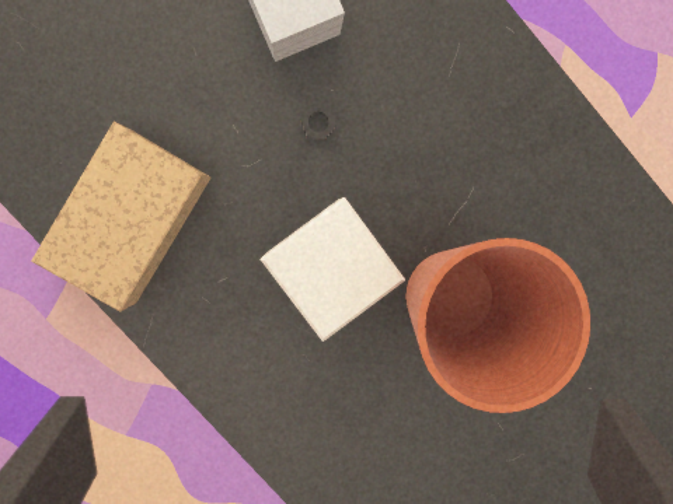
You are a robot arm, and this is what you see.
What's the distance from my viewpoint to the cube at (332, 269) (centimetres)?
28.9
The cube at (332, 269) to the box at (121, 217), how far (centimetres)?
10.2
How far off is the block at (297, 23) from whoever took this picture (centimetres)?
29.2
